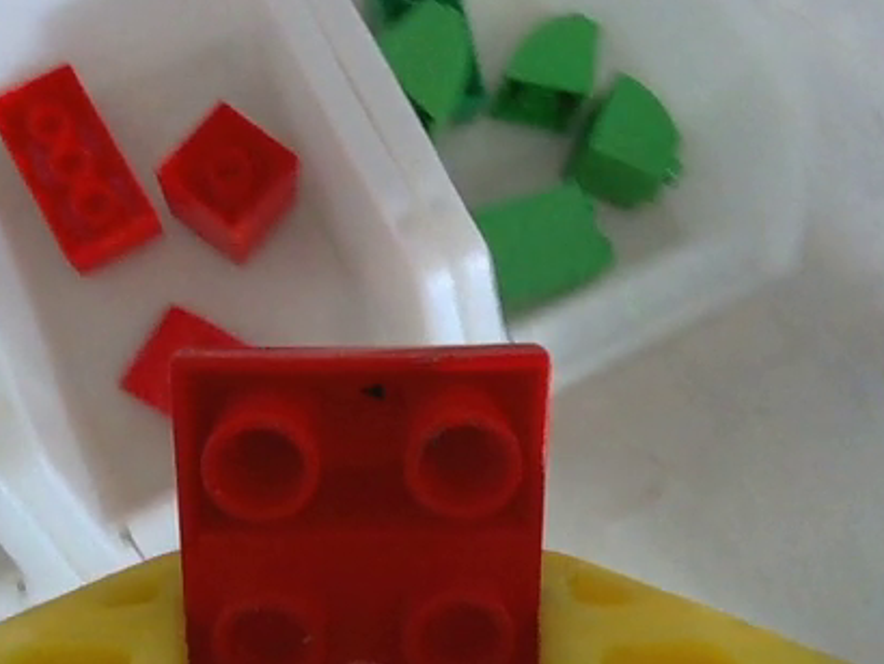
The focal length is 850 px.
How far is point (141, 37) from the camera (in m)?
0.283
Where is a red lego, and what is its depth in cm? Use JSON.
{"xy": [361, 486], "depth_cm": 7.2}
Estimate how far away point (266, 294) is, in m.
0.293
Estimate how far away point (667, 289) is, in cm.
26.1
